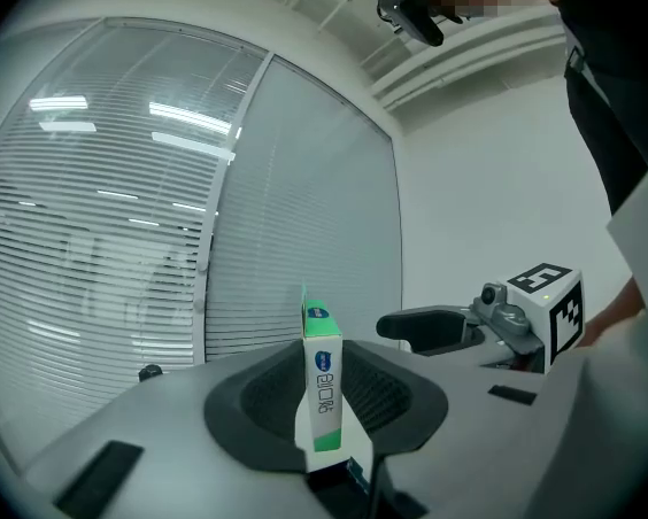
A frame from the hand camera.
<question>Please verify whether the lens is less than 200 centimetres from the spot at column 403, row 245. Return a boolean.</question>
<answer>true</answer>
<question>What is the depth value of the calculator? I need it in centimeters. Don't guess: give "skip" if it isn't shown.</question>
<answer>skip</answer>
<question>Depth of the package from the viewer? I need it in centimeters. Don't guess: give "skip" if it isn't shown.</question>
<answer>9.2 centimetres</answer>
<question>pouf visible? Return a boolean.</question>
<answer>false</answer>
